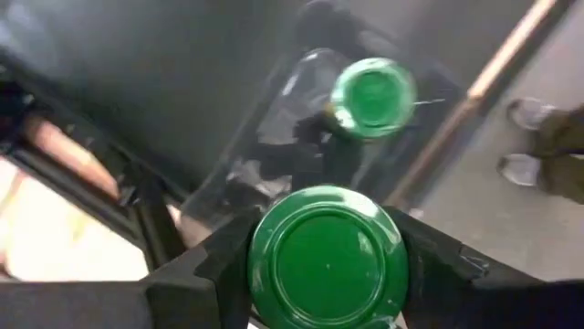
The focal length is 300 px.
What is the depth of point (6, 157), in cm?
27.3
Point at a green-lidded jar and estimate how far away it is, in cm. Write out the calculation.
Position in the image: (326, 256)
Edge pixels: (248, 257), (407, 257)
Apparent size = 407 - 248 = 159 px
Physical size ≈ 4.2 cm
Distance = focal length · physical size / apparent size = 300 · 4.2 / 159 = 7.9 cm
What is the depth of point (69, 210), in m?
0.290
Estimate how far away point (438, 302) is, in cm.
6.6
